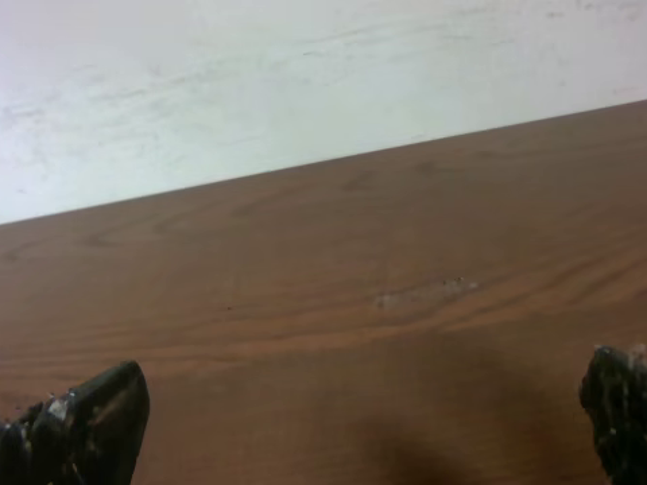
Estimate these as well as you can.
The scene depth at the point at (359, 45) is 52.4 cm.
Looking at the point at (295, 134) and the point at (638, 307), the one further back is the point at (295, 134).
Of the point at (181, 221) and the point at (398, 354), the camera is closer to the point at (398, 354).
The point at (78, 249) lies at roughly 54.4 cm from the camera.
